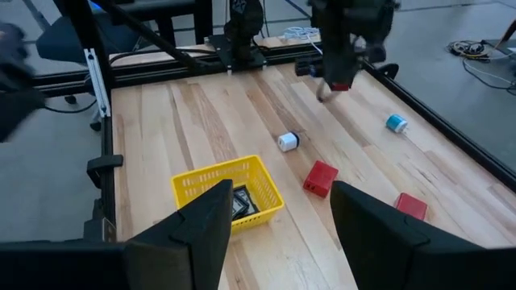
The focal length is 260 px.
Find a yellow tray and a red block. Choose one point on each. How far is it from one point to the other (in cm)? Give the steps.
Yellow tray: at (244, 169), depth ~ 46.8 cm
Red block: at (321, 176), depth ~ 47.4 cm
Offset in the image plane ~ 13.9 cm
Depth offset = 47.4 - 46.8 = 0.6 cm
Straight-line distance = sqrt(offset in the image plane**2 + depth offset**2) = sqrt(13.9**2 + 0.6**2) = 13.9 cm
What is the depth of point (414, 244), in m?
0.058
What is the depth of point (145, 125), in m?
0.576
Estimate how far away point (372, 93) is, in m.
0.727
